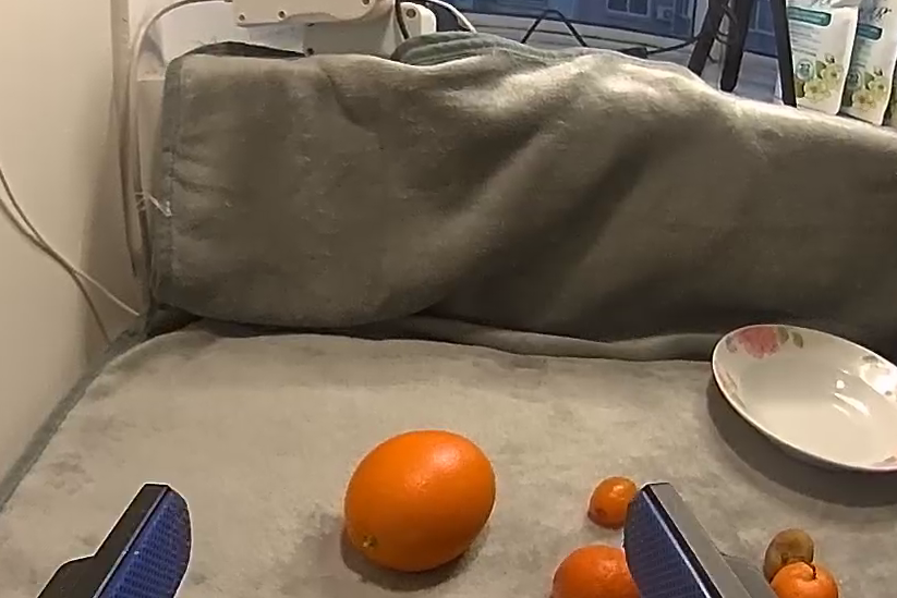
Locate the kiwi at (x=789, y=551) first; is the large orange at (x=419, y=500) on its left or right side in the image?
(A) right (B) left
(B) left
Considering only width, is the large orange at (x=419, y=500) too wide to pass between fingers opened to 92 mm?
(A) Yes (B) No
(B) No
